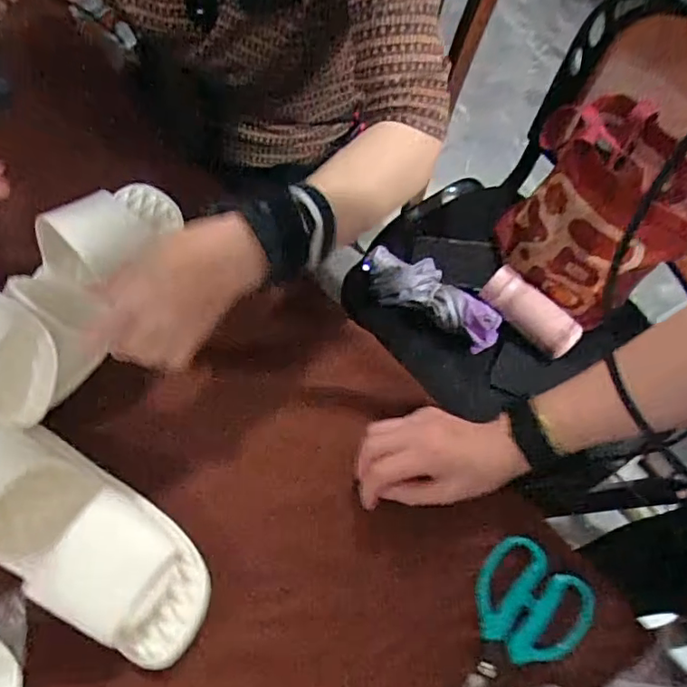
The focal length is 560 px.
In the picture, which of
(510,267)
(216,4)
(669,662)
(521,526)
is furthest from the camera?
(510,267)

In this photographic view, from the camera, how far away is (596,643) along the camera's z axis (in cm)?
43.1

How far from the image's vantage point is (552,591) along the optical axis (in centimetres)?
44.8

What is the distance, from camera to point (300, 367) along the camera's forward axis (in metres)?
0.513

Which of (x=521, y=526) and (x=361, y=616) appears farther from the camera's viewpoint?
(x=521, y=526)

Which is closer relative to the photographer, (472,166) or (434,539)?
(434,539)

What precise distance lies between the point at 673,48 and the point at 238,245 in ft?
2.126

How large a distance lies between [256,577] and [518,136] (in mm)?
1478

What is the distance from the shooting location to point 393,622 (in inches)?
17.69

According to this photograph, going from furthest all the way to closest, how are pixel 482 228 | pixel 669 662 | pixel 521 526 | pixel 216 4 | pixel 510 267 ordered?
pixel 482 228 > pixel 510 267 > pixel 216 4 > pixel 521 526 > pixel 669 662

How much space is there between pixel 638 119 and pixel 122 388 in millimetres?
706

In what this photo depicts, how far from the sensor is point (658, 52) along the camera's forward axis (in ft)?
2.401

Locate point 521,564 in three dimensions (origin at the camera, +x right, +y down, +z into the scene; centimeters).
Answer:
(14.7, 18.2, 45.6)

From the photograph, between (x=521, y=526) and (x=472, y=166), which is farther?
(x=472, y=166)

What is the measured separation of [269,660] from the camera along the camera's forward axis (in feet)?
1.433

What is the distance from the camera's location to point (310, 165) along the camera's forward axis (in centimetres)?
85.6

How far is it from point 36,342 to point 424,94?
15.54 inches

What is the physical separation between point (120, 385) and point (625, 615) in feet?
1.532

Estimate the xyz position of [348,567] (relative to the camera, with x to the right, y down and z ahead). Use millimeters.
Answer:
(4, 190, 465)

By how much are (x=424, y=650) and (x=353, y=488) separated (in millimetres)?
140

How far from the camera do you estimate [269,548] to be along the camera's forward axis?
0.467m

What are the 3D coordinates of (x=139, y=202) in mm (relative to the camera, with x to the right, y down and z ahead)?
(-199, -137, 556)

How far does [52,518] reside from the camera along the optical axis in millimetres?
425
